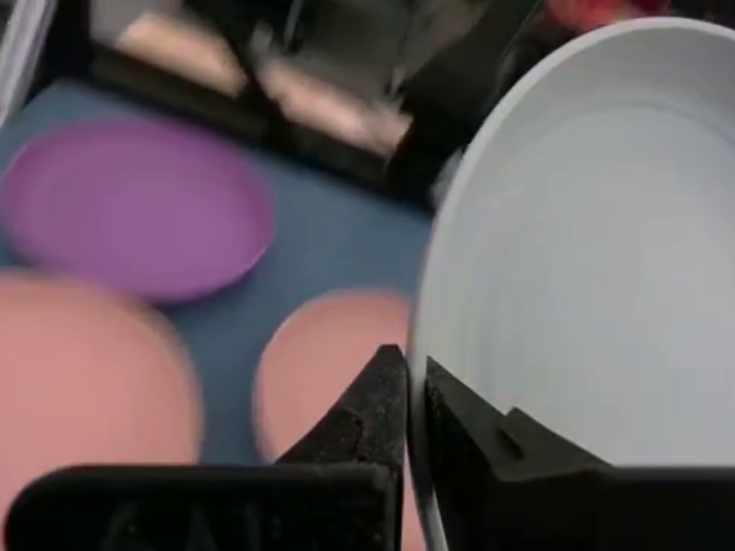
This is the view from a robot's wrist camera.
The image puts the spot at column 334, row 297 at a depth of 38.0 cm.
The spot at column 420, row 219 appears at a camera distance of 53.1 cm.
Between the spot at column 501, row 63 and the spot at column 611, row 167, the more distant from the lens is the spot at column 501, row 63.
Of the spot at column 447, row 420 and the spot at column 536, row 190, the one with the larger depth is the spot at column 536, row 190.
